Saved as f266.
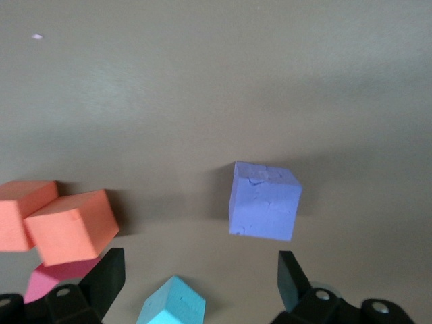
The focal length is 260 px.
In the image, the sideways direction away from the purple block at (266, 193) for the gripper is left.
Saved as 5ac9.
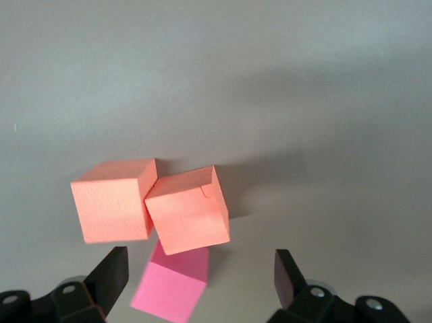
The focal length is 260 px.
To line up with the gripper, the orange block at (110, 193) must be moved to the right in this image.
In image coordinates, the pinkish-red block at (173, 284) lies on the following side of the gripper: left.
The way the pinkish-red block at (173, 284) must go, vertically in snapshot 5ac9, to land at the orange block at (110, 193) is up.
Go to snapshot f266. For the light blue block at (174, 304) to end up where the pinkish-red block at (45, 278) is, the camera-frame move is 144 millimetres to the left, 38 millimetres up and 18 millimetres back.
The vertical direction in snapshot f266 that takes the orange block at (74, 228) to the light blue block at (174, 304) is down.
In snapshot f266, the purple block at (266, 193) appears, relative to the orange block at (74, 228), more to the right.
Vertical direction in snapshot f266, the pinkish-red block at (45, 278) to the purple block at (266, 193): up.
